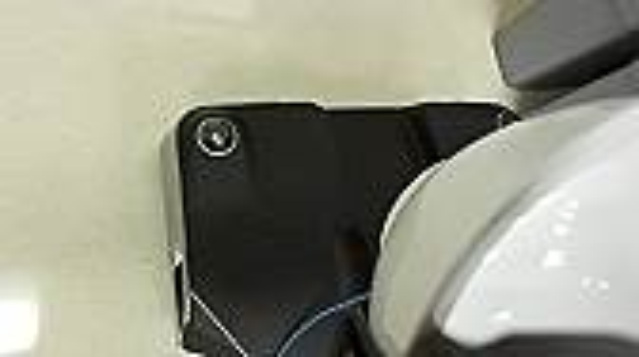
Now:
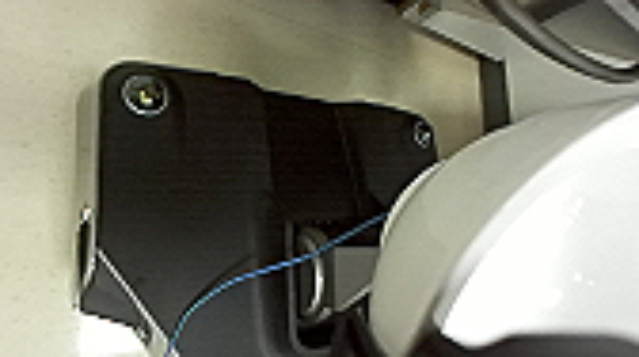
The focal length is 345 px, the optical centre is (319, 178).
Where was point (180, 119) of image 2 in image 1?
[251, 153]
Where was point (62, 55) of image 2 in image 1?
[144, 110]
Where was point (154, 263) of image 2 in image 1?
[244, 302]
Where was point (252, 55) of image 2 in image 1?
[311, 74]
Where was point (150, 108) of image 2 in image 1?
[222, 148]
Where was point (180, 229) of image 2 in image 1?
[265, 265]
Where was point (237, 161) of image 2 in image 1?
[311, 187]
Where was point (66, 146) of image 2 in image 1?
[157, 191]
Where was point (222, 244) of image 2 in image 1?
[307, 276]
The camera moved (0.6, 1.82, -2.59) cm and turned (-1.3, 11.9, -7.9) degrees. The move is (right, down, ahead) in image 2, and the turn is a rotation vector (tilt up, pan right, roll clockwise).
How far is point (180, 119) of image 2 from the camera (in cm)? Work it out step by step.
Match in image 1: (251, 153)
Lens distortion: small
With the camera's turn undone = (251, 153) rotated by (1.3, -11.9, 7.9) degrees = (177, 128)
Shift in y = 128 - 119 = 9 px, too small to triangulate
Depth ~ 47.3 cm
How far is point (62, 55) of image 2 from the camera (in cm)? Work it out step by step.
Match in image 1: (144, 110)
Lens distortion: small
With the camera's turn undone = (144, 110) rotated by (1.3, -11.9, 7.9) degrees = (55, 59)
Shift in x = 55 - 62 = -7 px, too small to triangulate
Depth ~ 65.4 cm
